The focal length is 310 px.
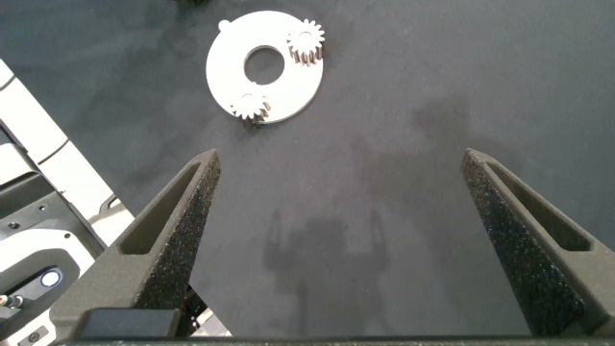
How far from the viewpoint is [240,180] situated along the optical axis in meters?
0.35

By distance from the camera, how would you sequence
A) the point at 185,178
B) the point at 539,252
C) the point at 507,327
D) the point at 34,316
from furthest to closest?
the point at 34,316 > the point at 507,327 > the point at 185,178 > the point at 539,252

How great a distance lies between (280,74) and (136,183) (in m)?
0.21

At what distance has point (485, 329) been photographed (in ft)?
1.04

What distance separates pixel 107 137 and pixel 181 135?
9.2 cm

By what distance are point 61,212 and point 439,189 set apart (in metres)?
0.48

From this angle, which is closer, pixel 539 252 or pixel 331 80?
pixel 539 252

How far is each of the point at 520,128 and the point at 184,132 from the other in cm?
38.1

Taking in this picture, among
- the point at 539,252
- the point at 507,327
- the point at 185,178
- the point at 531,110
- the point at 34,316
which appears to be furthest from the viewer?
the point at 34,316

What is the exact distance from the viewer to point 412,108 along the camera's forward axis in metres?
0.35

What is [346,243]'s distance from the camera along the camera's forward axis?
1.108 feet

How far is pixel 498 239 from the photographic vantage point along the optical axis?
100 millimetres

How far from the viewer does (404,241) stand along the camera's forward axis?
1.095 ft

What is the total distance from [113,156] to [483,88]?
43.6cm

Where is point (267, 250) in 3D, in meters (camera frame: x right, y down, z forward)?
(-0.048, 0.084, 0.342)

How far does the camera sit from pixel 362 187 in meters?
0.34

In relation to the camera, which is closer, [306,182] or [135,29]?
[306,182]

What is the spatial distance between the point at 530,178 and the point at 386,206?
158mm

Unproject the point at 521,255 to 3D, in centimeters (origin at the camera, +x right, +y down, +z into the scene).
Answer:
(5.9, 2.3, 8.7)

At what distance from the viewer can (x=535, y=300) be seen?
0.08 meters

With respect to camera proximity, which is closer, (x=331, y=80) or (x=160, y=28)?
(x=331, y=80)

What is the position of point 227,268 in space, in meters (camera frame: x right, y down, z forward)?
(-0.093, 0.105, 0.342)

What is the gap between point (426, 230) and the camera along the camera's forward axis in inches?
13.15
